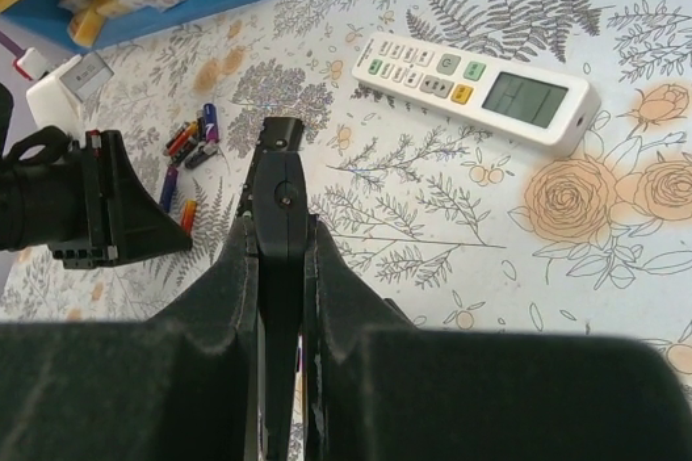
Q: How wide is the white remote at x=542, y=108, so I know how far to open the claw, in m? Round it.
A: My estimate is 0.04 metres.
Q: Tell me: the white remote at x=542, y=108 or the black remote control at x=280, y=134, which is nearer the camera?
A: The white remote, by the look of it.
